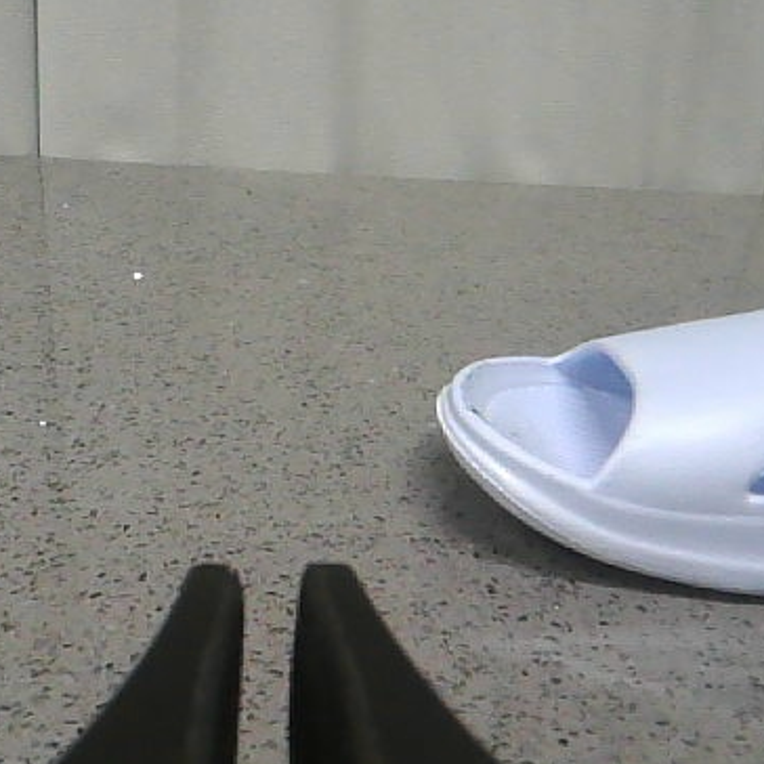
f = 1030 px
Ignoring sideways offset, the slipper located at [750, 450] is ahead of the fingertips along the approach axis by 13cm.
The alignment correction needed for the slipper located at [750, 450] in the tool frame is 12cm to the right and 4cm down.
